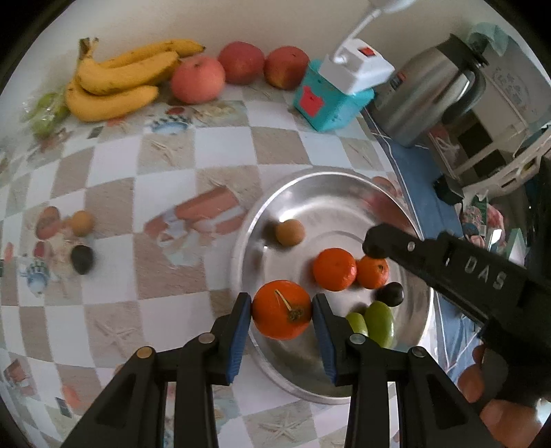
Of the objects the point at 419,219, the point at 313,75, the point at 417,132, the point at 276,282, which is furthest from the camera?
the point at 417,132

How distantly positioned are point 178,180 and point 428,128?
0.443 metres

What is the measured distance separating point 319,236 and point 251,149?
12.5 cm

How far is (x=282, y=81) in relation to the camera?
26.3 cm

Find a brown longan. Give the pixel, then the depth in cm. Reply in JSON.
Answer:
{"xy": [290, 232], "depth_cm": 19.0}

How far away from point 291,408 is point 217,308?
12.4 centimetres

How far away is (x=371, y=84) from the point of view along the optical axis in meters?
0.195

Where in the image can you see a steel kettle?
(434,92)

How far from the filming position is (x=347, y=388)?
15.9 centimetres

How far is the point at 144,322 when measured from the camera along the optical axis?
14.8 centimetres

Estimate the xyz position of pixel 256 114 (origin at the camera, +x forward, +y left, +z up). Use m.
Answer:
(0.246, 0.030, 0.172)

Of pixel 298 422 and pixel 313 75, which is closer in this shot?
pixel 298 422

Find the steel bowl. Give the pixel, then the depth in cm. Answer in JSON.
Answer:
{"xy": [327, 175], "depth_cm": 20.7}

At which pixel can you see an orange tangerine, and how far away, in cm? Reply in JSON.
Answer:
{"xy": [281, 310], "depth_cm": 10.9}

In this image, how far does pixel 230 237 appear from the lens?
19.3cm

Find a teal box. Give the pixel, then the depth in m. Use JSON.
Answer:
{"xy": [330, 100], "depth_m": 0.216}

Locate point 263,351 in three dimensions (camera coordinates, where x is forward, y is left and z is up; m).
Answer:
(0.146, 0.012, -0.083)

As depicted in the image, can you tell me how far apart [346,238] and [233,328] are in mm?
180

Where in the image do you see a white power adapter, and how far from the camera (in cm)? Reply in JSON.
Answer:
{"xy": [362, 69], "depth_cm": 15.1}

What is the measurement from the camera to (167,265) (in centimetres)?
16.8

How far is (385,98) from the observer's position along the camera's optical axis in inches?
11.73

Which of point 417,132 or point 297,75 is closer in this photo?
point 297,75

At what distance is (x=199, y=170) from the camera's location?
201mm
